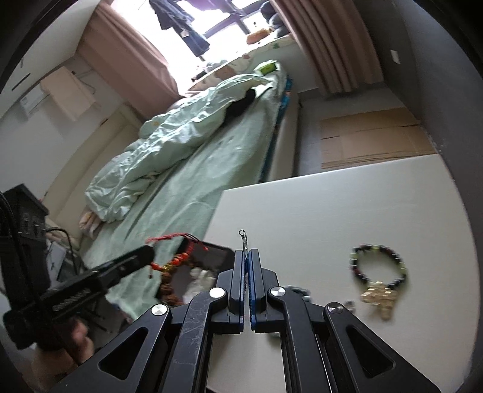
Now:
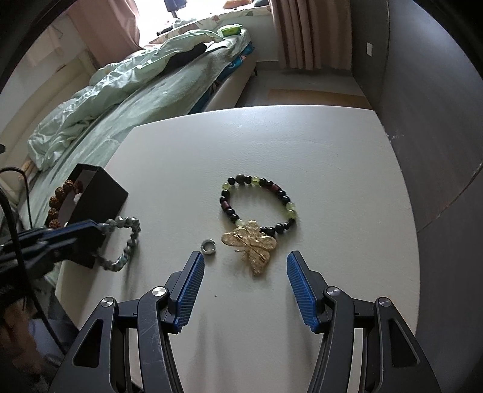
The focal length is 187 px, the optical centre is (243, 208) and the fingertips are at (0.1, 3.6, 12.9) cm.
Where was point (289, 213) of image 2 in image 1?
[402, 270]
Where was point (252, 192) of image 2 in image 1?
[373, 256]
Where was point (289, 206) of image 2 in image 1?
[400, 265]
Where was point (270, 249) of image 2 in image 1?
[393, 299]
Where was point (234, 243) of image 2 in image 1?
[370, 300]
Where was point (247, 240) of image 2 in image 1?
[379, 296]
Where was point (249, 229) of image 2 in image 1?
[379, 288]
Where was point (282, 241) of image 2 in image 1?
[399, 291]
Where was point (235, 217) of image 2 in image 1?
[366, 280]
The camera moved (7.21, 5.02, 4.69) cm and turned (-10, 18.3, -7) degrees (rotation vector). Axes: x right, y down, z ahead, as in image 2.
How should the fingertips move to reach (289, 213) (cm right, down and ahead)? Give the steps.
Same point in image 1: (402, 270)
Lens distortion: too large to triangulate
Depth by eye ≈ 14.0 cm
Right of the camera = (x - centre x) · depth / focal length = (289 - 243) · 14.0 / 187 = 3.4 cm
Down from the camera = (y - centre y) · depth / focal length = (213 - 208) · 14.0 / 187 = 0.4 cm
Offset = (right, down, depth) - fingertips = (3.4, 0.4, 14.0) - (0.1, 3.6, 12.9) = (3.3, -3.2, 1.1) cm
Would the fingertips close on that exact spot? no
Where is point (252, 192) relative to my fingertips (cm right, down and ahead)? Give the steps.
Same point in image 1: (373, 256)
Lens distortion: too large to triangulate
Depth by eye ≈ 16.6 cm
Right of the camera = (x - centre x) · depth / focal length = (252 - 243) · 16.6 / 187 = 0.8 cm
Down from the camera = (y - centre y) · depth / focal length = (192 - 208) · 16.6 / 187 = -1.4 cm
Offset = (right, down, depth) - fingertips = (0.8, -1.4, 16.6) - (0.1, 3.6, 12.9) = (0.7, -5.0, 3.7) cm
Would the fingertips close on that exact spot? no
